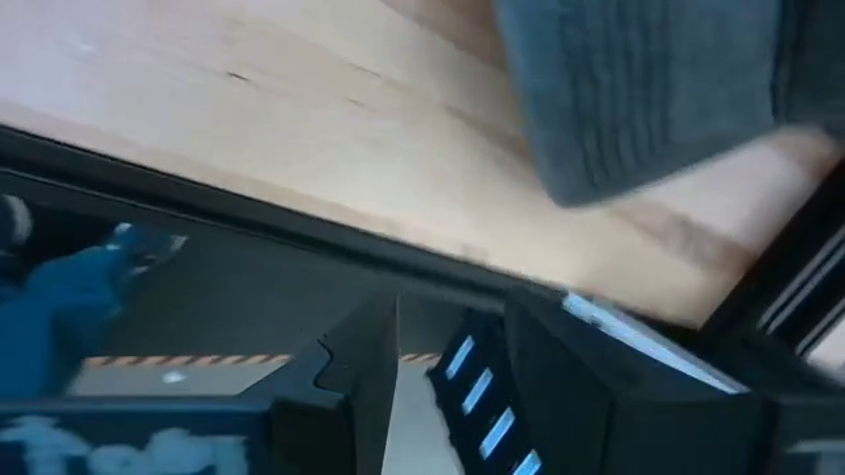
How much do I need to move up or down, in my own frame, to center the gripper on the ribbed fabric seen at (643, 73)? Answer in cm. up 5.7 cm
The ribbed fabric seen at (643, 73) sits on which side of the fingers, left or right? right
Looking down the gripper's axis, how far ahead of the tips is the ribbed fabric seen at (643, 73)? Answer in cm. 2.9 cm
